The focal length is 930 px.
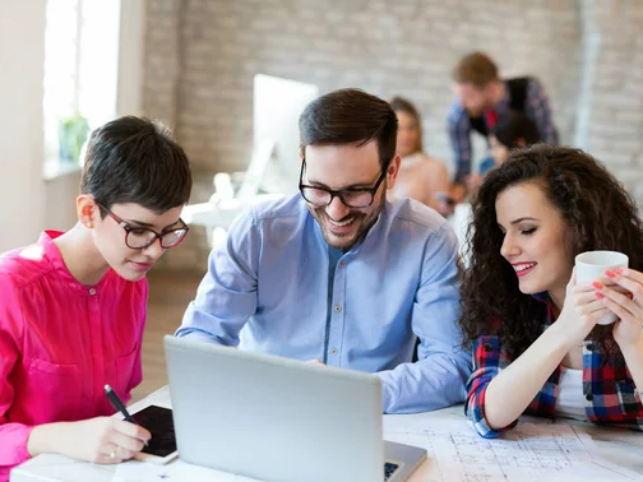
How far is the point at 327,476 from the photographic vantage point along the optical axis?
144 centimetres

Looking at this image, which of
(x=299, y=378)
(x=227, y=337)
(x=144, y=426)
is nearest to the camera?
(x=299, y=378)

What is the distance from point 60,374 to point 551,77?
5.60 metres

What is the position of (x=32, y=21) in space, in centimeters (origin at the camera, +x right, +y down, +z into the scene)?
(-130, -99, 421)

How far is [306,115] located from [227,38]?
471 centimetres

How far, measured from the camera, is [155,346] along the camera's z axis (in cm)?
478

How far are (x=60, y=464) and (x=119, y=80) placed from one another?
15.9 feet

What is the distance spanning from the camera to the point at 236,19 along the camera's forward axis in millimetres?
6604

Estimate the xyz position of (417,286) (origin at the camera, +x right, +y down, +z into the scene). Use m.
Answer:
(0.23, 0.11, 2.18)

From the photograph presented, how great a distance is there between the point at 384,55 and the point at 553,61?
123 centimetres

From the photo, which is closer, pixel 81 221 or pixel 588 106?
pixel 81 221

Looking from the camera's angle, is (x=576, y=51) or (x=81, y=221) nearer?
(x=81, y=221)

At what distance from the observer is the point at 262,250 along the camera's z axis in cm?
219

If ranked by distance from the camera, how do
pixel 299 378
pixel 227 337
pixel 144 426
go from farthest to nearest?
1. pixel 227 337
2. pixel 144 426
3. pixel 299 378

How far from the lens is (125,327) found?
6.44 ft

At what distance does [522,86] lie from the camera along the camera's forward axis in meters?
5.79

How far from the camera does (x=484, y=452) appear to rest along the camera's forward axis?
5.59 ft

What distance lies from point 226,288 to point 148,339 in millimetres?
2870

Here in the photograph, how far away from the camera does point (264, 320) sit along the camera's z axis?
7.37ft

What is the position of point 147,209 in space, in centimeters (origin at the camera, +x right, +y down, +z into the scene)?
(-33, -6, 177)

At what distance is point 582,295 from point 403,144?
3492 mm

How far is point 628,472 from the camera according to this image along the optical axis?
163cm
